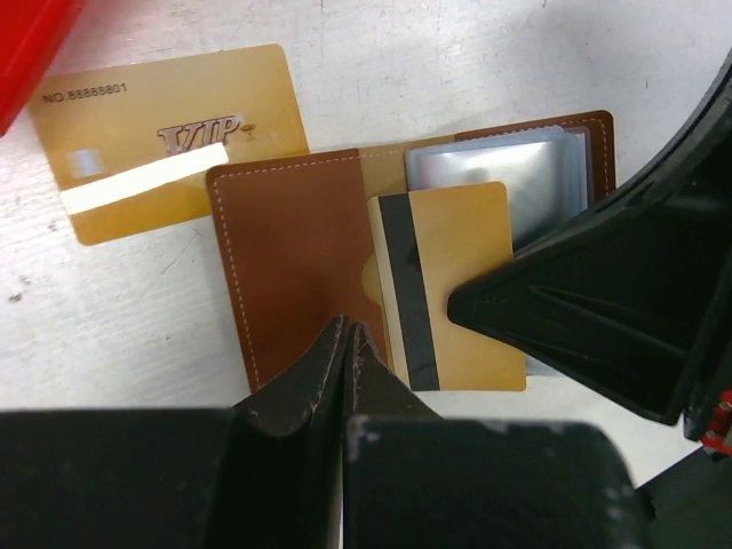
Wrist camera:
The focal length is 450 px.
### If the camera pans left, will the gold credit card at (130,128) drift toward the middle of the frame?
yes

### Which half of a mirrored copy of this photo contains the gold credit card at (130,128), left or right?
right

